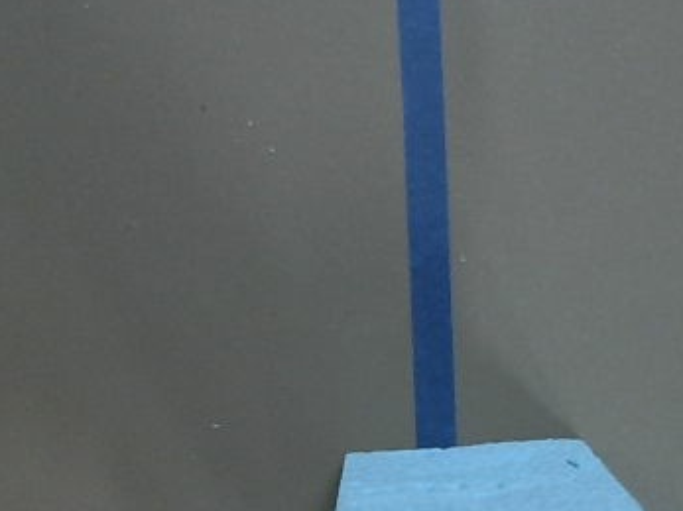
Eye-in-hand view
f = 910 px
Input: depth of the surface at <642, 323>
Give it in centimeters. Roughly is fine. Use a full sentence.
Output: Measured from the camera, the surface at <642, 323> is 21 cm away.
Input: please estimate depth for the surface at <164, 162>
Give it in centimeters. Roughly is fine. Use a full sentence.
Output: In camera coordinates, the surface at <164, 162> has a depth of 22 cm.
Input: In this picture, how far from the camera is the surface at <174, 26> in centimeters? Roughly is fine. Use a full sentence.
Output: The distance from the camera to the surface at <174, 26> is 22 cm.
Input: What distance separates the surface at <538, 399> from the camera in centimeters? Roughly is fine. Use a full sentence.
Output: The photo places the surface at <538, 399> at a depth of 22 cm.
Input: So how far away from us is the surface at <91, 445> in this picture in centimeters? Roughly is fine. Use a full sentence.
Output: The z-distance from the camera to the surface at <91, 445> is 22 cm.
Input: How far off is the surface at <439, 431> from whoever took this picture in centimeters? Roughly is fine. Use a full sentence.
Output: The estimated depth of the surface at <439, 431> from the camera is 22 cm.
